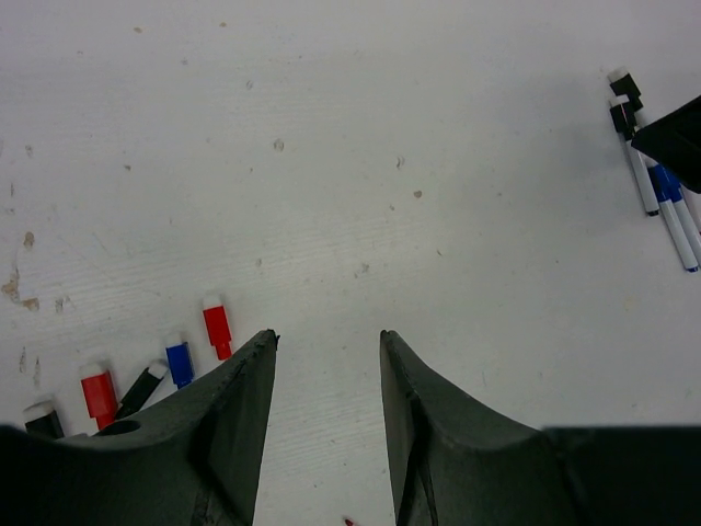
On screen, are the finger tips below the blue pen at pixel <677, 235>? yes
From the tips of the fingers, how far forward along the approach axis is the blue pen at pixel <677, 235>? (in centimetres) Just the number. 19.4
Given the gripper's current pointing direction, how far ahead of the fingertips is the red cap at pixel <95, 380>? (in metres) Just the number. 0.035
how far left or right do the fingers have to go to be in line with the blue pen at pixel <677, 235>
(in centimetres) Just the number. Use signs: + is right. +30.1
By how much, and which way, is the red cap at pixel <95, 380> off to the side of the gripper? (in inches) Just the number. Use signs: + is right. -5.7
